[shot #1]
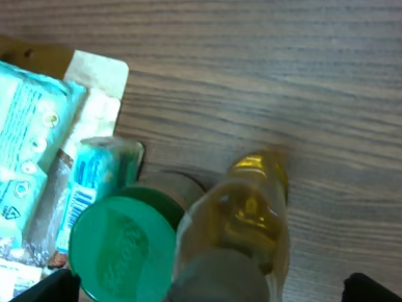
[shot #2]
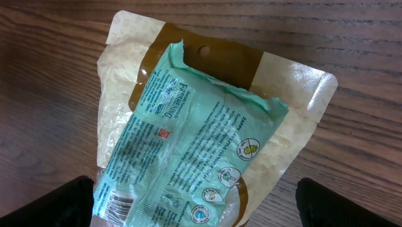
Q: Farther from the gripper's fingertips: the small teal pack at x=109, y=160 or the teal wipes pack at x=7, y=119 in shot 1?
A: teal wipes pack
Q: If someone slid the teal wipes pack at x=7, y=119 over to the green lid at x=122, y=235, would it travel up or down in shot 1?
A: down
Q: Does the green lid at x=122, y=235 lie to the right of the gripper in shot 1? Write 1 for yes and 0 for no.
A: 0
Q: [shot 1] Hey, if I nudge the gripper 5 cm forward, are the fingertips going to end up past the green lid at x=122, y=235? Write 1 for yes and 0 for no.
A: 0
